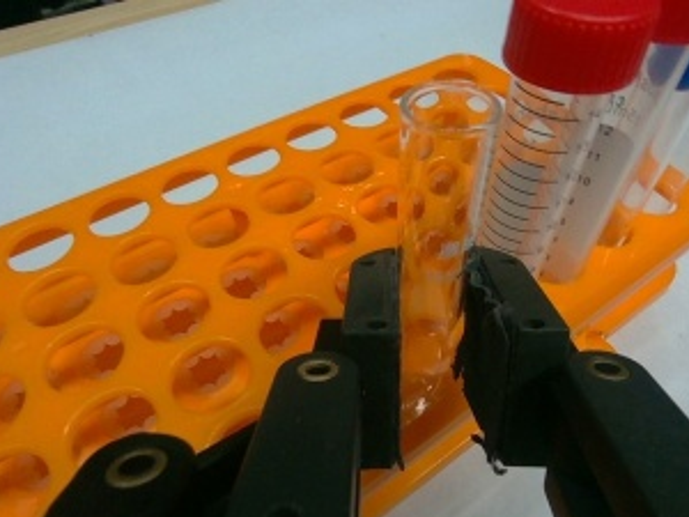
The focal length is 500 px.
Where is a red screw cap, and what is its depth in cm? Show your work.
Location: (577, 40)
Opposite edges: (504, 47), (646, 47)
Size in pixels = 646 - 504 = 142 px
Actual size ≈ 2.0 cm
Depth = focal length × actual size / size in pixels = 500 × 2.0 / 142 = 7.0 cm
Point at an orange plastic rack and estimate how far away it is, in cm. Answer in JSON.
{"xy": [106, 322], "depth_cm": 12.6}
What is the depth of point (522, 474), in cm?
14.7
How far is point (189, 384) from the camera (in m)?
0.12
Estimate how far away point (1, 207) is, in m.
0.22
